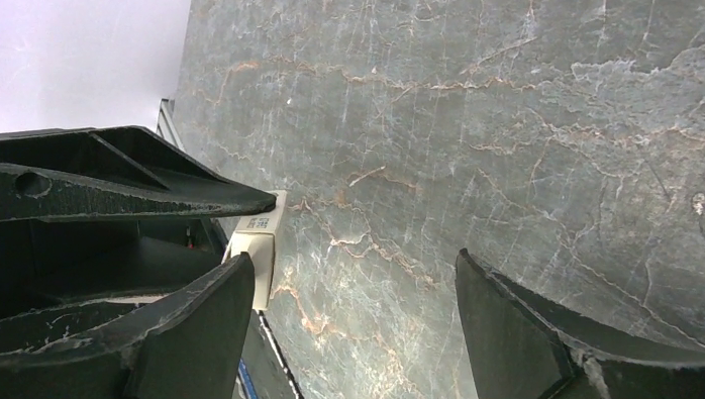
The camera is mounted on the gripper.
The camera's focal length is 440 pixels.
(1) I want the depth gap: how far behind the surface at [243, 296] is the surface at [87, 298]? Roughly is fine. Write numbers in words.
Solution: One inch.
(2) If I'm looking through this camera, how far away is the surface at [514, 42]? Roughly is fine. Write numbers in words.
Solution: Seven inches.
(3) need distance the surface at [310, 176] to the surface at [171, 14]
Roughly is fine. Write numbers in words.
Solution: Twenty inches.
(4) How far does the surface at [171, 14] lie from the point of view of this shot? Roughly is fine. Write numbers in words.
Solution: Twenty-six inches.
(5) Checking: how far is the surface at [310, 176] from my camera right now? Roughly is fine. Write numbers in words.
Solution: Twelve inches.
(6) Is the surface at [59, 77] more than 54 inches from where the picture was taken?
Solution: No.
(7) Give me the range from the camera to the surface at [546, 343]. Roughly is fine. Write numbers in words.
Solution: Three inches.
